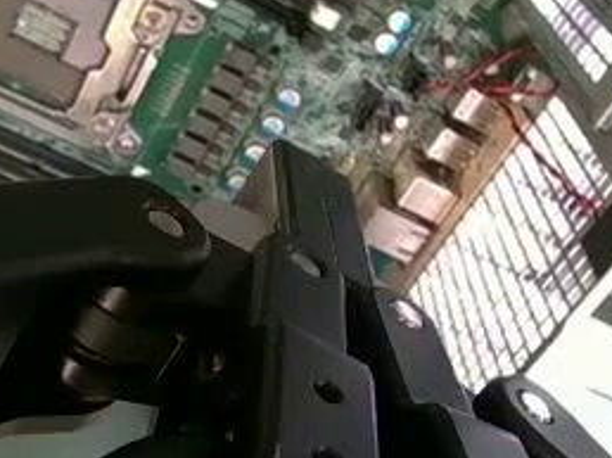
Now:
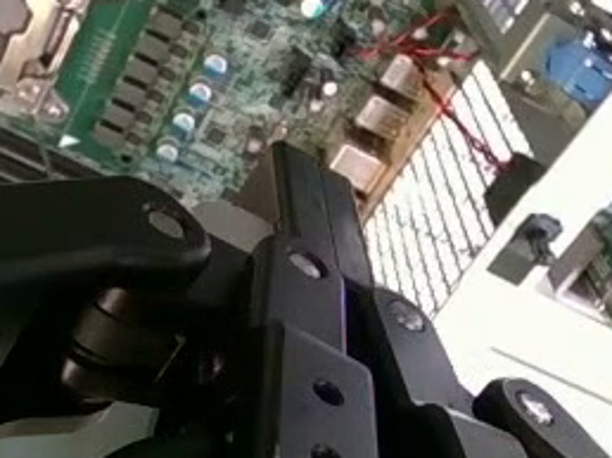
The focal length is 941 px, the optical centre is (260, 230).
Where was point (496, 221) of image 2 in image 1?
[600, 268]
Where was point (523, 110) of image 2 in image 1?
[611, 153]
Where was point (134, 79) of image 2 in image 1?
[207, 112]
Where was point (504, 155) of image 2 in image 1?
[589, 194]
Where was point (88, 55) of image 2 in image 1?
[163, 89]
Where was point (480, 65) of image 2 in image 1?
[555, 101]
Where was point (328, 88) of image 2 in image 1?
[399, 122]
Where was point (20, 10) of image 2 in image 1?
[98, 47]
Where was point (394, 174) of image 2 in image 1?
[466, 206]
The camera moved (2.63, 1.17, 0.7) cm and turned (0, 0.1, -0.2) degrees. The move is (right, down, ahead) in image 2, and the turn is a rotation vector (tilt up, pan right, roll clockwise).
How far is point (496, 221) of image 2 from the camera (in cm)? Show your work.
Same point in image 1: (600, 268)
Lens distortion: small
With the camera's turn undone = (600, 268) rotated by (0, -0.1, 0.2) degrees = (598, 269)
Parallax in x = 598 - 496 = 102 px
Pixels from centre = 598 - 260 = 338 px
Depth = (focal length * move right - pixels from centre * move ahead) / parallax = (941 * 2.63 - 338 * 0.7) / 102 = (2474.83 - 236.6) / 102 = 2238.23 / 102 = 21.9 cm
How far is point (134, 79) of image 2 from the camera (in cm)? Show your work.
Same point in image 1: (207, 112)
Lens distortion: small
With the camera's turn undone = (207, 112) rotated by (0, -0.1, 0.2) degrees = (206, 112)
Parallax in x = 206 - 134 = 72 px
Pixels from centre = 206 - 260 = -54 px
Depth = (focal length * move right - pixels from centre * move ahead) / parallax = (941 * 2.63 - (-54) * 0.7) / 72 = (2474.83 - (-37.8)) / 72 = 2512.63 / 72 = 34.9 cm
